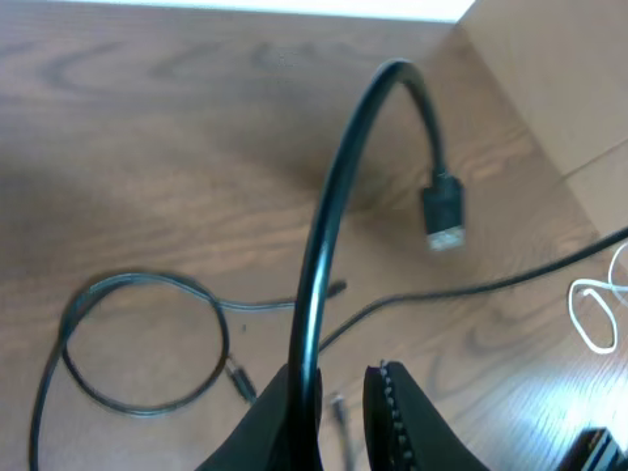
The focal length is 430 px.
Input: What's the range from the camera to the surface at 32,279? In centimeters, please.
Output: approximately 34.6 cm
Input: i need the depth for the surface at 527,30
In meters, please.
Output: approximately 0.799 m
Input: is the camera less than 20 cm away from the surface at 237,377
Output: nope
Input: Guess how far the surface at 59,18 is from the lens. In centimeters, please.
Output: approximately 46.0 cm
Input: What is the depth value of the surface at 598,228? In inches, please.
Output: approximately 31.5 in
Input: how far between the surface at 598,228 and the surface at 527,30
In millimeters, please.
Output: approximately 413 mm
